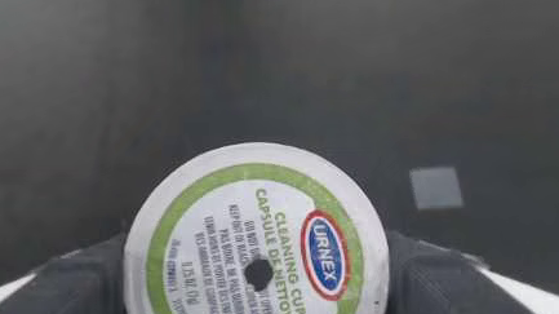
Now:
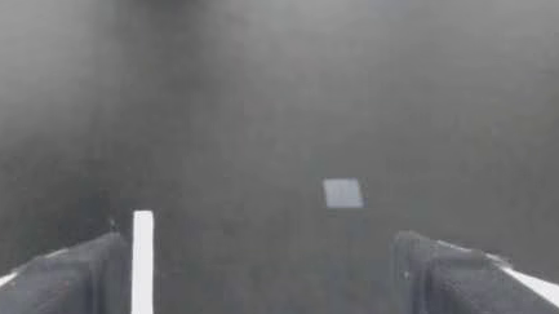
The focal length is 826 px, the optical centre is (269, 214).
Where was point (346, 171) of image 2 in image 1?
[439, 157]
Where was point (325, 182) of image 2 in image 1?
[414, 174]
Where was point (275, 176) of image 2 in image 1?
[345, 169]
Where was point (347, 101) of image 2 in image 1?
[437, 57]
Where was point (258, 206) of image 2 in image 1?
hidden
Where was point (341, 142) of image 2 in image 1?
[431, 116]
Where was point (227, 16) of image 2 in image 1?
out of view
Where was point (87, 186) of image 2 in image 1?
[101, 198]
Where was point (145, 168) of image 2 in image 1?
[174, 168]
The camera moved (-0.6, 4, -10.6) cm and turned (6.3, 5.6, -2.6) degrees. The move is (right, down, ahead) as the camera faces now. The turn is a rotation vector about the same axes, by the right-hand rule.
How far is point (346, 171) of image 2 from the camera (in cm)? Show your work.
Match in image 1: (439, 157)
Lens distortion: small
Without the rotation = (439, 157) rotated by (-6.3, -5.6, 2.6) degrees = (356, 254)
Parallax in y = 254 - 171 = 83 px
Pixels from centre = 254 - 214 = 40 px
Depth = (focal length * move down - pixels from centre * move ahead) / parallax = (826 * 4 - 40 * (-10.6)) / 83 = (3304 - (-424)) / 83 = 3728 / 83 = 44.9 cm
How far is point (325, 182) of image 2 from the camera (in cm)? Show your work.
Match in image 1: (414, 174)
Lens distortion: small
Without the rotation = (414, 174) rotated by (-6.3, -5.6, 2.6) degrees = (332, 270)
Parallax in y = 270 - 182 = 88 px
Pixels from centre = 270 - 214 = 56 px
Depth = (focal length * move down - pixels from centre * move ahead) / parallax = (826 * 4 - 56 * (-10.6)) / 88 = (3304 - (-593.6)) / 88 = 3897.6 / 88 = 44.3 cm
